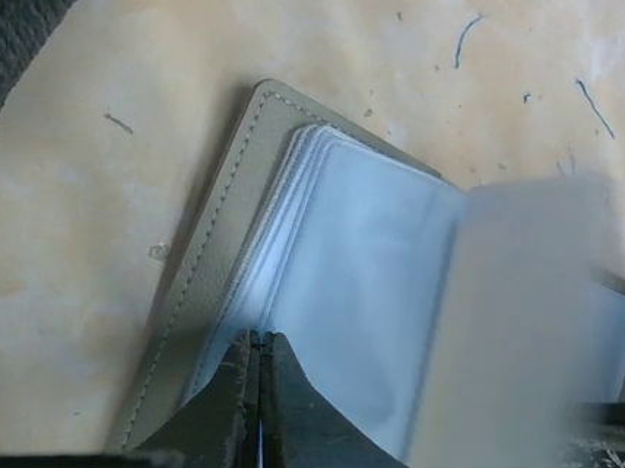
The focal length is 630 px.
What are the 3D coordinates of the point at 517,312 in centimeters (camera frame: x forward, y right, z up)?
(19.3, 6.1, -2.4)

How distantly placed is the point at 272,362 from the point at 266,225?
1.76 inches

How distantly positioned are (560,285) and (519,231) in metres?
0.02

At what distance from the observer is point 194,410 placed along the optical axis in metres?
0.09

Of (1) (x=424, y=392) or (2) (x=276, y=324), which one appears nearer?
(2) (x=276, y=324)

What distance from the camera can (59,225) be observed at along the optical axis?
5.39 inches

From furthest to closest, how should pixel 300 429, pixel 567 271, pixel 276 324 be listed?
pixel 567 271 → pixel 276 324 → pixel 300 429

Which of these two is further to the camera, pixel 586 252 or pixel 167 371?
pixel 586 252

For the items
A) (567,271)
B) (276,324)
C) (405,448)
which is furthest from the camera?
(567,271)

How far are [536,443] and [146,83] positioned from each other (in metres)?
0.14

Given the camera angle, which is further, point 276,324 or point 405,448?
point 405,448

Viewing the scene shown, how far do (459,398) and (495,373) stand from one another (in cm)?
1.3

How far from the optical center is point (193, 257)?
151 millimetres

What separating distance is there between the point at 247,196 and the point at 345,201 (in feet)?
0.09

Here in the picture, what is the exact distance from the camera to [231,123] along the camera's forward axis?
0.16 m

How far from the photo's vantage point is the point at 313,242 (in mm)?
163

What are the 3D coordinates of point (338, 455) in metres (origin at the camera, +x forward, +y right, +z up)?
(0.078, 0.003, -0.028)

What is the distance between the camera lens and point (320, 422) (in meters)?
0.09

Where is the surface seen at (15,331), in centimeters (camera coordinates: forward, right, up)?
(13.2, -6.5, -2.1)

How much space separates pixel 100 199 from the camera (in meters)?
0.14

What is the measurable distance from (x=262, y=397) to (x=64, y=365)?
5.8 cm

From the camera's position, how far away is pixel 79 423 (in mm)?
138

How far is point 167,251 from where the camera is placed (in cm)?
14.8
